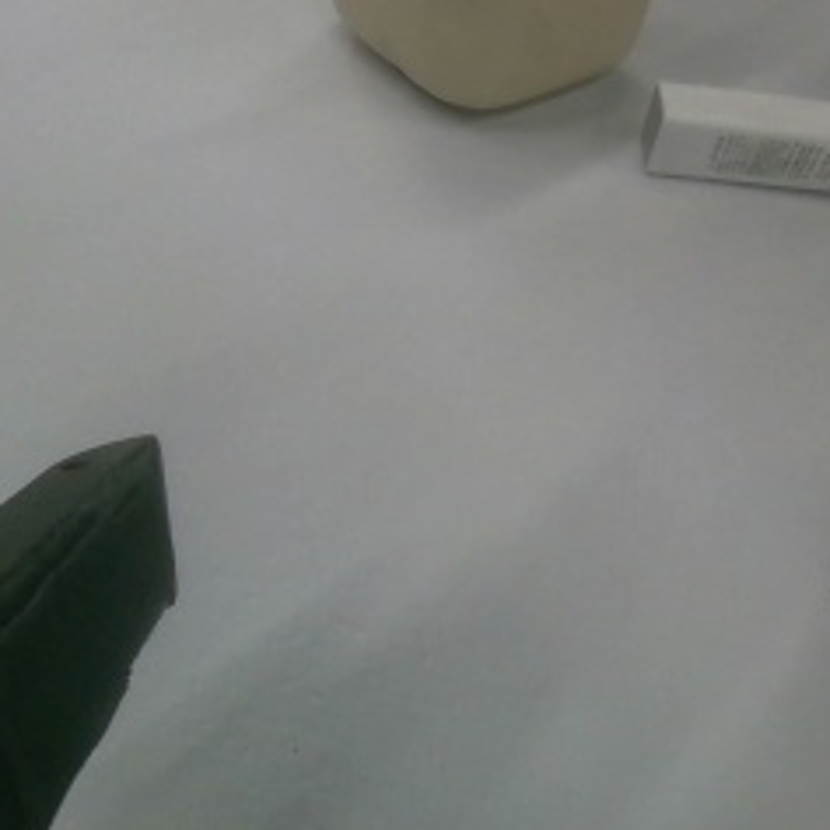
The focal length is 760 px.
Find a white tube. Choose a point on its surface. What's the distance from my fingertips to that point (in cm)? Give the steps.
Where the fingertips would meet: at (496, 471), depth ≈ 11.4 cm
White tube: at (723, 134), depth ≈ 20.9 cm
Forward = object depth - fingertip depth = 20.9 - 11.4 = 9.5 cm
Right of the fingertips ≈ 7.1 cm
Down from the fingertips ≈ -8.6 cm
Straight-line distance = √(forward² + right² + down²) = √(9.5² + 7.1² + (-8.6)²) = 14.6 cm
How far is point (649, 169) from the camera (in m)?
0.219
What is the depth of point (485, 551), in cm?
14.6
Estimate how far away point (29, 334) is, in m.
0.166
